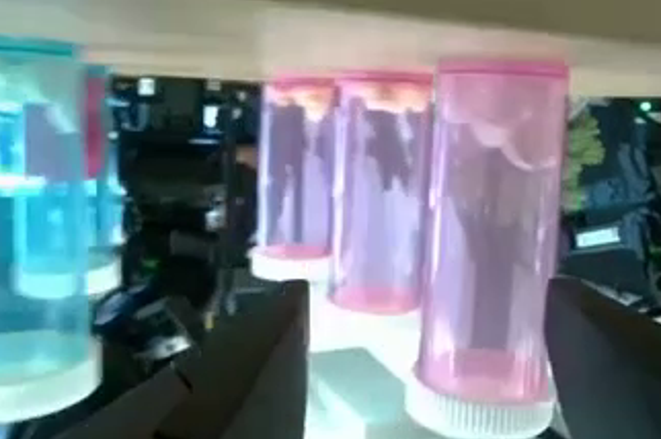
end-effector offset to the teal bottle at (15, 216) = left 7.0 centimeters, then up 1.6 centimeters, then forward 0.4 centimeters
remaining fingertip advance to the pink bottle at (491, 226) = 0.7 centimeters
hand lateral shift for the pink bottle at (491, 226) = right 0.8 centimeters
